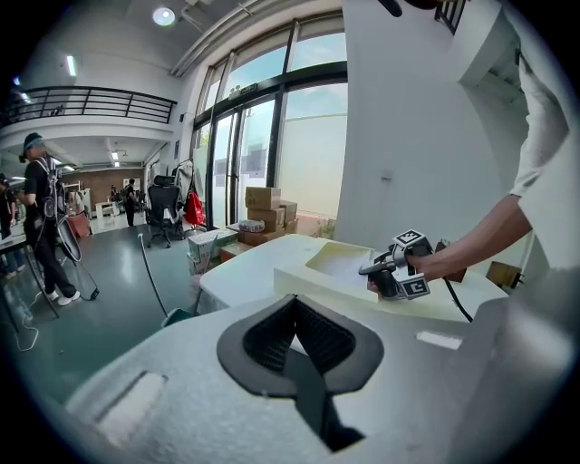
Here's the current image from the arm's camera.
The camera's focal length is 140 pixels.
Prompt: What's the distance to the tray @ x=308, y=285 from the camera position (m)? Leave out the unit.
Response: 0.273

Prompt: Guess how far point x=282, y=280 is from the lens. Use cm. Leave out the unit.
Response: 30.8

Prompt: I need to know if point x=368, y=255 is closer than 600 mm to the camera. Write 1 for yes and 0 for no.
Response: 1

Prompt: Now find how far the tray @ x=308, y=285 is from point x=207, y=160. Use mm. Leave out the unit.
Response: 3046

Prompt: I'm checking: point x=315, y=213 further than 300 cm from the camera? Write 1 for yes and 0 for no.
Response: 0

